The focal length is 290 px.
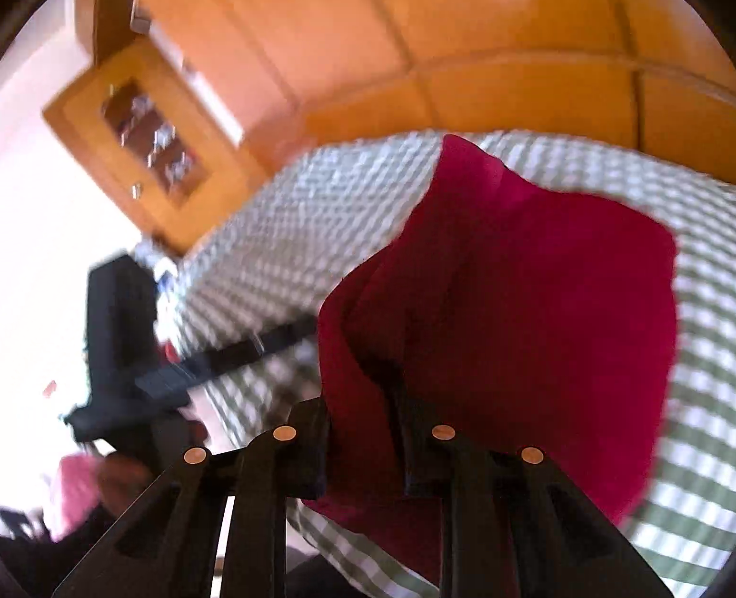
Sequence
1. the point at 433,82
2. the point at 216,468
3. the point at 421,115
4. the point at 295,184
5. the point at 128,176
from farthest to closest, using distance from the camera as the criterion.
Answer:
the point at 128,176, the point at 295,184, the point at 421,115, the point at 433,82, the point at 216,468

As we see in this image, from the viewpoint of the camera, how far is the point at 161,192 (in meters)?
1.509

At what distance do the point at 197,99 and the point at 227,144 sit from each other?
444 millimetres

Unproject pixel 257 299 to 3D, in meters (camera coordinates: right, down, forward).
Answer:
(-0.186, 0.001, 0.474)

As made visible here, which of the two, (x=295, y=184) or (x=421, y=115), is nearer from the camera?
(x=421, y=115)

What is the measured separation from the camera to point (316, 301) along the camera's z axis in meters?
0.396

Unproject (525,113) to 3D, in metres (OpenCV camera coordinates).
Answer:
(0.273, -0.322, 0.382)

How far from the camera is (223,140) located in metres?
1.529

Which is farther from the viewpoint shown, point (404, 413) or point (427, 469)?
point (404, 413)

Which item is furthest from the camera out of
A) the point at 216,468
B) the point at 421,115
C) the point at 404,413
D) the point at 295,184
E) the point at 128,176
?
the point at 128,176

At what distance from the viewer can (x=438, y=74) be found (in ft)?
1.359

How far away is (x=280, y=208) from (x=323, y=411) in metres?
0.628

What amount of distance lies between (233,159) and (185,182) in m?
0.383

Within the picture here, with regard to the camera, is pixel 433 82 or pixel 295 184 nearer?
pixel 433 82

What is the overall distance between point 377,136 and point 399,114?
10.7 centimetres

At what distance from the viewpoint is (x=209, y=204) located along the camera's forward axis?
1.653 metres

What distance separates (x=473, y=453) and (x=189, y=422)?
0.139 meters

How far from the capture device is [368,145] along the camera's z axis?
594mm

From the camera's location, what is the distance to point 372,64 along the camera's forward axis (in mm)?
457

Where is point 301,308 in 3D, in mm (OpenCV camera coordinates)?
(-93, 13, 403)

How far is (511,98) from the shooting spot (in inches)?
14.77

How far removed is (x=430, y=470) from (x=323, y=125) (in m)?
0.830

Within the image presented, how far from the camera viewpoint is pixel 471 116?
1.507 feet
